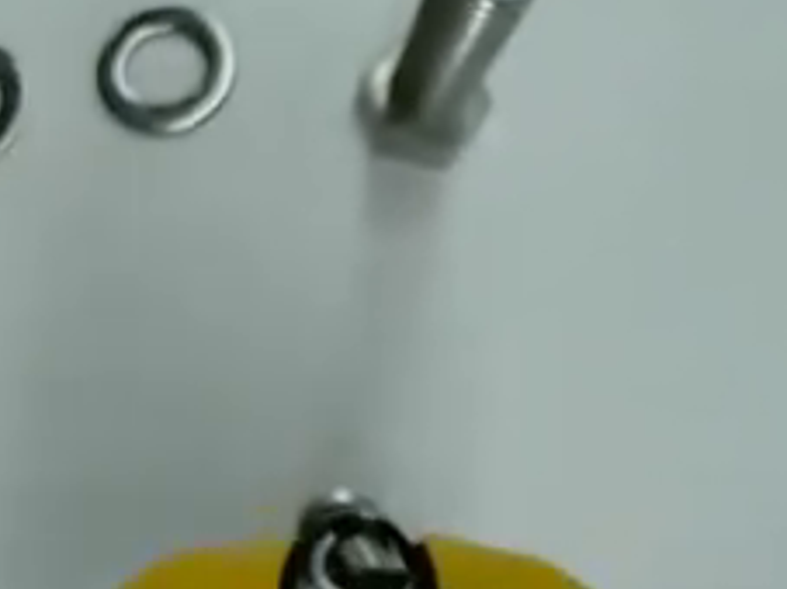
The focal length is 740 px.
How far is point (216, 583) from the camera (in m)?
0.089
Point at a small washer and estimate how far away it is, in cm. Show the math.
Location: (171, 119)
Edges: (98, 71), (234, 71)
Apparent span = 234 - 98 = 136 px
Physical span ≈ 3.5 cm
Depth = focal length · physical span / apparent span = 740 · 3.5 / 136 = 19.0 cm
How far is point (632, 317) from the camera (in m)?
0.177
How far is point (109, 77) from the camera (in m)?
0.181
